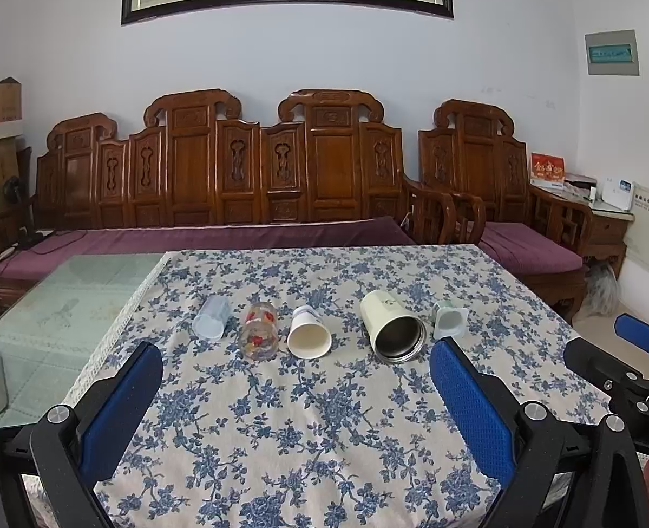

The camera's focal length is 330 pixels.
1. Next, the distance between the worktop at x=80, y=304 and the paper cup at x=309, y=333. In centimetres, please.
about 57.4 cm
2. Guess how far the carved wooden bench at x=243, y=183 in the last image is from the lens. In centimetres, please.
about 156.1 cm
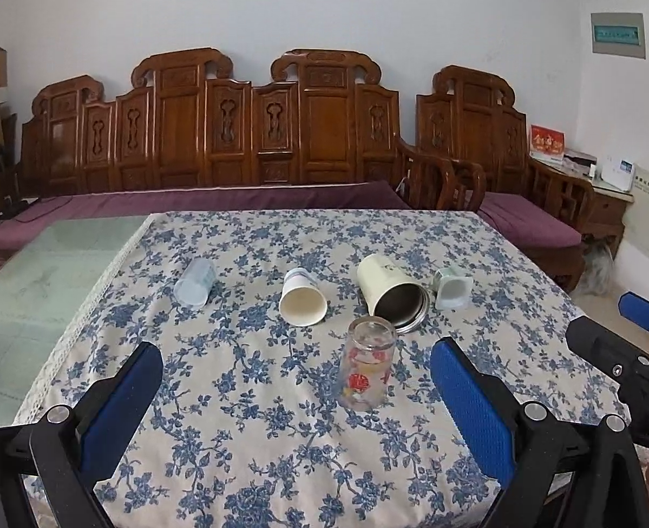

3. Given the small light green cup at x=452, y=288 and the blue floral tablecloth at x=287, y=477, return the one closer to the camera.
the blue floral tablecloth
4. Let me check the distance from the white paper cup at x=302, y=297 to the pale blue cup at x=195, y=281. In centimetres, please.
about 17.7 cm
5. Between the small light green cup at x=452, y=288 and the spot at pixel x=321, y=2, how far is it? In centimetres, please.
about 148.0 cm
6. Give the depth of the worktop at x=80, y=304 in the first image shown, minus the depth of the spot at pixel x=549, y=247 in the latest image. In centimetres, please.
-49.0 cm
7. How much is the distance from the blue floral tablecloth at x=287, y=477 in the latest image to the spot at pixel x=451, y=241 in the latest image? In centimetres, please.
about 68.1 cm
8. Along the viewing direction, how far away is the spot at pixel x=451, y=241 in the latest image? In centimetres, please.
about 80.4 cm
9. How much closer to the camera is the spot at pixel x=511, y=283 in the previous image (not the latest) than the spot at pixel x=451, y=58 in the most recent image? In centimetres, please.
61.6 cm
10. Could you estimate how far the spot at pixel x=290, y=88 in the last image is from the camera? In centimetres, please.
about 139.9 cm
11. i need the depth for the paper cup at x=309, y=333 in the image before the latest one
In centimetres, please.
about 54.0 cm
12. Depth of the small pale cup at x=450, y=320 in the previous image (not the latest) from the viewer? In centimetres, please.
about 59.2 cm
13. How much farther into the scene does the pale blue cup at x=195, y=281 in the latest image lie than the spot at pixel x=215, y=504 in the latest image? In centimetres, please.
about 25.1 cm
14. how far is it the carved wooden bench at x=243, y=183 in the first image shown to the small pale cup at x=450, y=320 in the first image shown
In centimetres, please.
about 126.0 cm
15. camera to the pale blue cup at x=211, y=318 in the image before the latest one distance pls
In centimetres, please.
about 56.2 cm
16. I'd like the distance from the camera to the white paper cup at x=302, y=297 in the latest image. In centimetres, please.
about 49.5 cm
